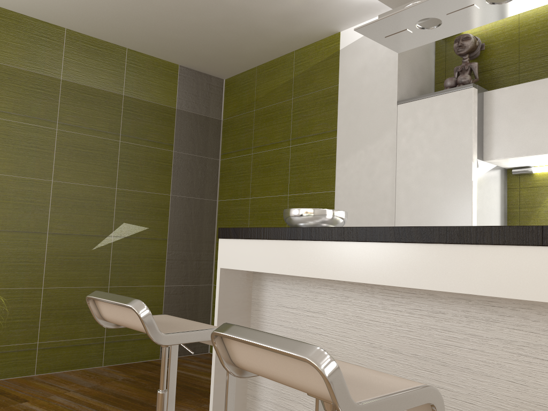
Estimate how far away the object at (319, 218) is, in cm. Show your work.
Edges: (283, 217), (347, 217)
Physical size ≈ 31.2 cm
Size in the image = 347 - 283 = 64 px
Focal length ≈ 470 px
Depth = focal length * physical size / size in the image = 470 * 31.2 / 64 = 229.1 cm
